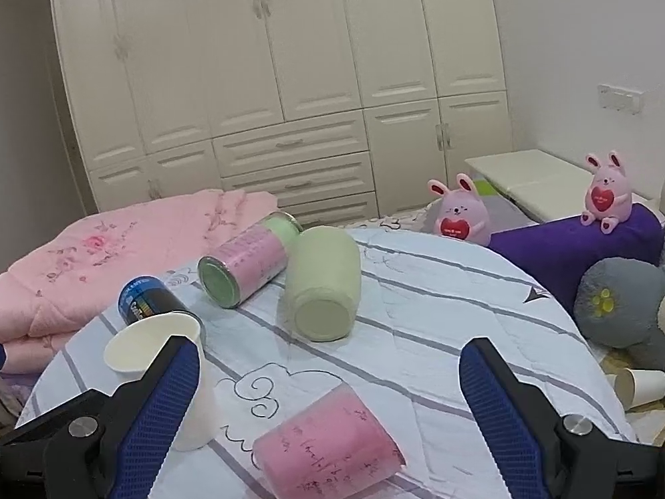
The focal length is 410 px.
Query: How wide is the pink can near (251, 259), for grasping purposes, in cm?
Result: 6.4 cm
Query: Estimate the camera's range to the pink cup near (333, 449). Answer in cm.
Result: 19.4 cm
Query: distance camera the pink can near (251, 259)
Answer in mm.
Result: 459 mm
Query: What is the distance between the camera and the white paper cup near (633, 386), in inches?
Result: 19.9 in
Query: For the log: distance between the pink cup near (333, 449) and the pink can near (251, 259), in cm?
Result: 29.2 cm
